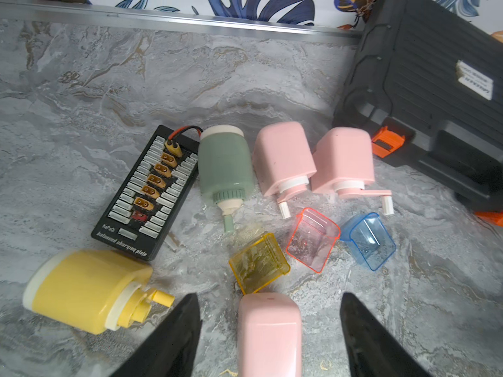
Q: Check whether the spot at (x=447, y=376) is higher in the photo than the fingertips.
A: no
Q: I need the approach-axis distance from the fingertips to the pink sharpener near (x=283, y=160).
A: approx. 0.155 m
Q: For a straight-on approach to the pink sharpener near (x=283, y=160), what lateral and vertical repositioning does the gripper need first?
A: 0.013 m right; 0.003 m up
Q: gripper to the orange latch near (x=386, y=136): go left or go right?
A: right
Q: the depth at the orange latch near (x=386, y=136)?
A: approx. 0.291 m
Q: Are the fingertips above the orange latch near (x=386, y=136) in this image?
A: no
